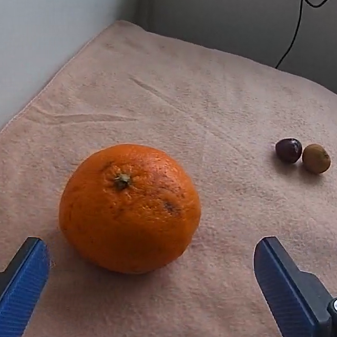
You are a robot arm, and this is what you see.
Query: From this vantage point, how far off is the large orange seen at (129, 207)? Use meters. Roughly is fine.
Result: 0.14 m
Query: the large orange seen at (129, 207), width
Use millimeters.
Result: 69 mm
